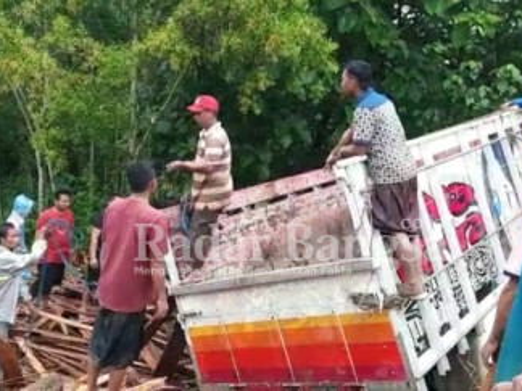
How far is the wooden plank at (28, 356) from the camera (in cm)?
756.8
